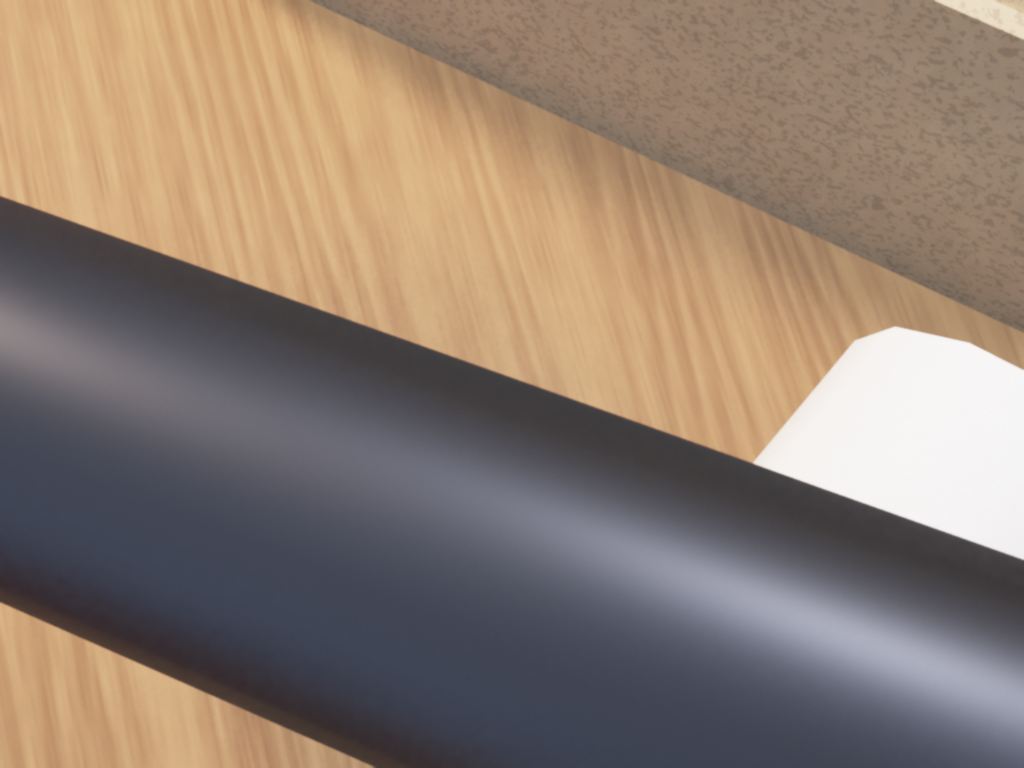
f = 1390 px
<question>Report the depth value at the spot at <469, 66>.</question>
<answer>approximately 55.0 centimetres</answer>
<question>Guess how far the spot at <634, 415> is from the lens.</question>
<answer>approximately 52.0 centimetres</answer>
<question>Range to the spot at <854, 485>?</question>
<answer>approximately 29.6 centimetres</answer>
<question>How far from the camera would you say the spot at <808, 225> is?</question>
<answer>approximately 53.3 centimetres</answer>
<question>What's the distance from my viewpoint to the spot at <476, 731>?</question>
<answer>approximately 23.0 centimetres</answer>
